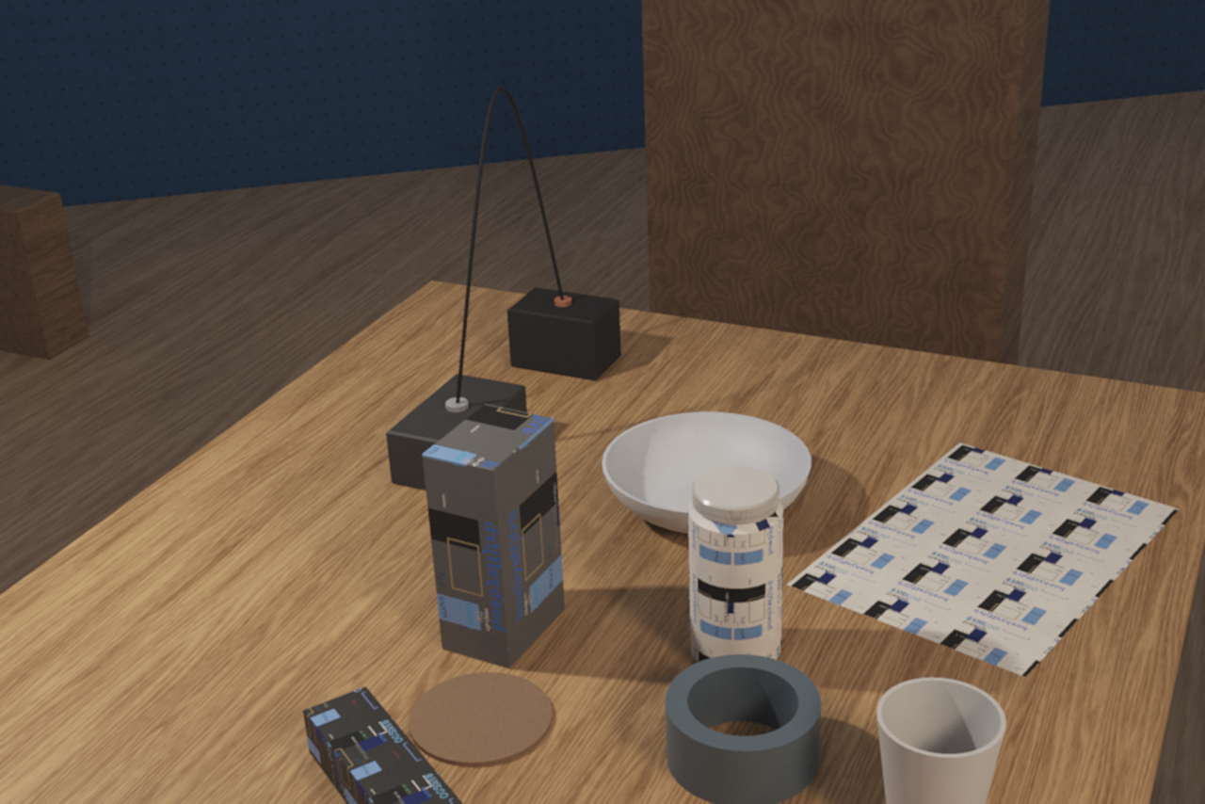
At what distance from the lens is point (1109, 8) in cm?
445.1

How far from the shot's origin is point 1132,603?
1247 millimetres

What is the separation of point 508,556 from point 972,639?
0.362 m

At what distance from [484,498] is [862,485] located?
432 mm

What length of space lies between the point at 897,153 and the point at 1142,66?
8.404ft

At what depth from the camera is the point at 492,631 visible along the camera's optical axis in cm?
119.2

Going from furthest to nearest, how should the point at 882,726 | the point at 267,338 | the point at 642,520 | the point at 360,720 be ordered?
the point at 267,338 > the point at 642,520 > the point at 360,720 > the point at 882,726

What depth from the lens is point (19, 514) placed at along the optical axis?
268.1cm

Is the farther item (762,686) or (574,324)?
(574,324)

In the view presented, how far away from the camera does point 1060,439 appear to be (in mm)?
1490

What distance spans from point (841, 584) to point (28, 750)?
63.4cm

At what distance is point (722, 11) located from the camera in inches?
92.42

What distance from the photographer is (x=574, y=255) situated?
3.647 m

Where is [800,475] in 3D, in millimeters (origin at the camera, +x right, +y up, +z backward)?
(174, -65, -1383)

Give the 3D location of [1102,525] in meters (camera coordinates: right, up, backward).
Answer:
(0.428, -0.106, -1.351)

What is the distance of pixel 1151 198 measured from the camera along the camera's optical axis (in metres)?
3.841

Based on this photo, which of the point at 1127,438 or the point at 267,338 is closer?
the point at 1127,438
